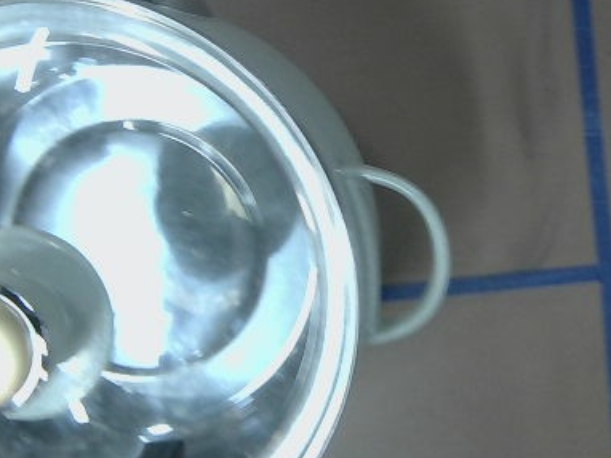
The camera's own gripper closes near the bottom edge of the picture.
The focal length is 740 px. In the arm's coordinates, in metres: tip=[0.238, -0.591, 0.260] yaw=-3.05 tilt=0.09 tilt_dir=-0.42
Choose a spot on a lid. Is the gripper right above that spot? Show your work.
Lid: pixel (187, 196)
Spot straight below the gripper: (408, 260)
Gap right in the image ≈ -0.112 m
Gap up in the image ≈ 0.040 m
Image right, in the arm's axes = (cos(yaw), sin(yaw)) = (cos(-3.05), sin(-3.05)) = (-0.996, -0.091)
Image up, in the arm's axes = (-sin(yaw), cos(yaw)) = (0.091, -0.996)
Move = gap right · image right + gap up · image up = -0.112 · (-0.996, -0.091) + 0.040 · (0.091, -0.996) = (0.115, -0.030) m
Goal = tip + move = (0.238, -0.591) + (0.115, -0.030) = (0.353, -0.621) m
Length of the move = √(0.115² + (-0.030)²) = 0.119 m
Lined up (within 0.02 m)? 0.119 ≥ 0.02, so no
